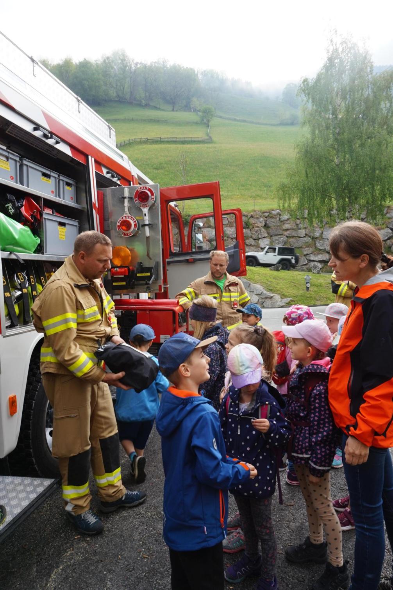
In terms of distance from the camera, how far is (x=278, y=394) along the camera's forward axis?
2.09 metres

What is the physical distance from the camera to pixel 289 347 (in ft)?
7.43

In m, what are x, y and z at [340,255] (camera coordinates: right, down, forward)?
(0.66, -0.18, 1.79)

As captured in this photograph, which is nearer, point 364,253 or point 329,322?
point 364,253

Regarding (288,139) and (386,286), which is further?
(288,139)

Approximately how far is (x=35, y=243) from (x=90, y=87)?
80.7 meters

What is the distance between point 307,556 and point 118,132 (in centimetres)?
6337

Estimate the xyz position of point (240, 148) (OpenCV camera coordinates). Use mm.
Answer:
(6135, -20243, 53719)

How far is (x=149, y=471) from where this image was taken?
333 cm

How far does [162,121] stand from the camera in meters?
69.9

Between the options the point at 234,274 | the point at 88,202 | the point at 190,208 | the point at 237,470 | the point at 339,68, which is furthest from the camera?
the point at 190,208

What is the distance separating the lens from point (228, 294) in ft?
13.8

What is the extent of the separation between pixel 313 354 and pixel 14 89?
2.79 metres

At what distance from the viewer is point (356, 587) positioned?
1795 mm

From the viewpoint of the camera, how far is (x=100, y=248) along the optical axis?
8.43ft

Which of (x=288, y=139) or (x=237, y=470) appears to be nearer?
(x=237, y=470)

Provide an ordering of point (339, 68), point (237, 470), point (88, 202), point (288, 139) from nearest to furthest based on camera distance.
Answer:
1. point (237, 470)
2. point (88, 202)
3. point (339, 68)
4. point (288, 139)

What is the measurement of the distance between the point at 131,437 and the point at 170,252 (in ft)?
11.1

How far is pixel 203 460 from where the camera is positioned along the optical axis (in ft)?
5.08

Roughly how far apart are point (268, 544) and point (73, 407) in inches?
54.7

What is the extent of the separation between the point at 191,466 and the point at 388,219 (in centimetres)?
2302

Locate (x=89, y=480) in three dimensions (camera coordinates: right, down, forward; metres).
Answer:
(-0.88, 1.54, 3.21)

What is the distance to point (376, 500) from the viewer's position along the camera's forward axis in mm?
1757
